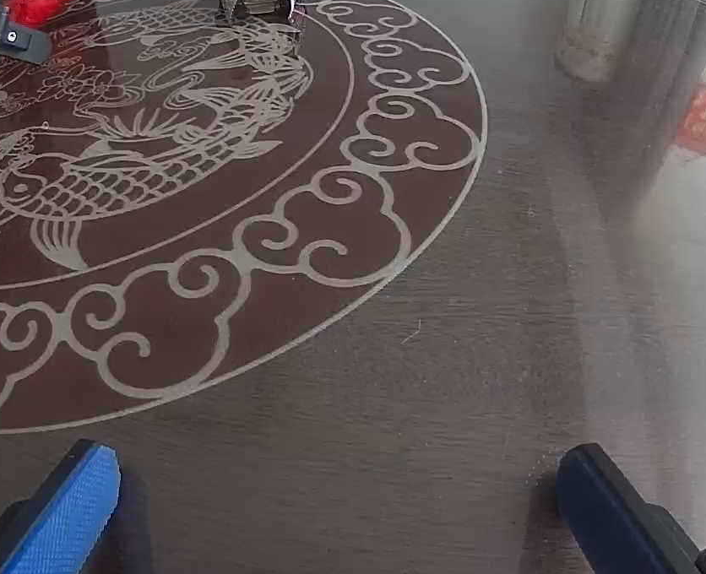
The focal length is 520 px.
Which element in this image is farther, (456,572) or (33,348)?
(33,348)

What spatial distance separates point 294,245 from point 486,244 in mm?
58

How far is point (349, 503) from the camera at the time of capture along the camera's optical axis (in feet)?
0.354

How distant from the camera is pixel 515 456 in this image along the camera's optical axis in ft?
0.377

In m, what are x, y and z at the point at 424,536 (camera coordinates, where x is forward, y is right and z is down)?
(0.104, 0.016, 0.054)

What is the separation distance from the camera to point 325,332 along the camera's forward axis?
13.5cm

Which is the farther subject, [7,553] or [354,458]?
[354,458]

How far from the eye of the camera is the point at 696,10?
0.339 metres

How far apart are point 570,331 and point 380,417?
6.0 centimetres

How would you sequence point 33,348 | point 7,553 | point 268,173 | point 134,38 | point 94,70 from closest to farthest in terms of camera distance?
1. point 7,553
2. point 33,348
3. point 268,173
4. point 94,70
5. point 134,38

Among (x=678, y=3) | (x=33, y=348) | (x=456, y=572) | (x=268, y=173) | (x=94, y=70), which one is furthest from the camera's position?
(x=678, y=3)

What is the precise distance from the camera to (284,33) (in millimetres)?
238

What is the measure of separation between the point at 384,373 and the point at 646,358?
77mm

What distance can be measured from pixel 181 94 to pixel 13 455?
158 mm

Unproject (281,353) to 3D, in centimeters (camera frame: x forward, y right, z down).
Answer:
(13.0, -1.8, 1.7)

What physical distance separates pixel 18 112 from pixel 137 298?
0.479 ft

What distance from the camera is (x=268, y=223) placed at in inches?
6.20

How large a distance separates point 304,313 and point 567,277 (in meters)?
0.080

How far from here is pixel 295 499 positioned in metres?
0.108

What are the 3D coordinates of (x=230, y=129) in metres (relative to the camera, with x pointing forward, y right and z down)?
(0.187, -0.046, -0.060)

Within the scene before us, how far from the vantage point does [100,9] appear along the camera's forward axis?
0.899 ft

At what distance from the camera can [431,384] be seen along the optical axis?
0.415ft

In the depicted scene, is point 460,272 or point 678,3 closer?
point 460,272
